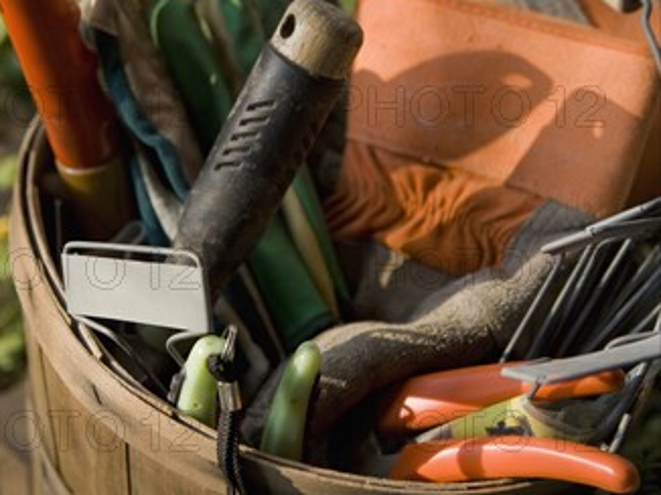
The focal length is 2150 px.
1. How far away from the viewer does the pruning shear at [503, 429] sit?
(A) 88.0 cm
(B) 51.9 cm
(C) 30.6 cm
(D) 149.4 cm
(A) 88.0 cm
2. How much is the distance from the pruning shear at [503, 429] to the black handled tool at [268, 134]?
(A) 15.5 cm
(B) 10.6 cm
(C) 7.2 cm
(A) 15.5 cm
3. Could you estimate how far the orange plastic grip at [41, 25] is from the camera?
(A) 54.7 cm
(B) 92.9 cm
(B) 92.9 cm
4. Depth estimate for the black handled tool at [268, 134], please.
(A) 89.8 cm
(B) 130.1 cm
(A) 89.8 cm
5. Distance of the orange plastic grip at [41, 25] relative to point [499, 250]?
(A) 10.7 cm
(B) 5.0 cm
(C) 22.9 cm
(C) 22.9 cm
